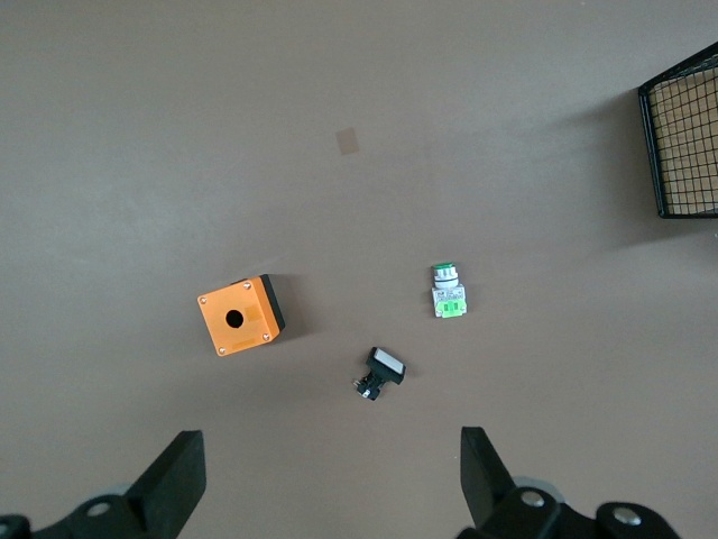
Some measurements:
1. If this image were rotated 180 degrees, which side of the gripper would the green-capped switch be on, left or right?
left
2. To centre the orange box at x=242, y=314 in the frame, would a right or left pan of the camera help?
left
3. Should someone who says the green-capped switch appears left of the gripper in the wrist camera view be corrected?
yes
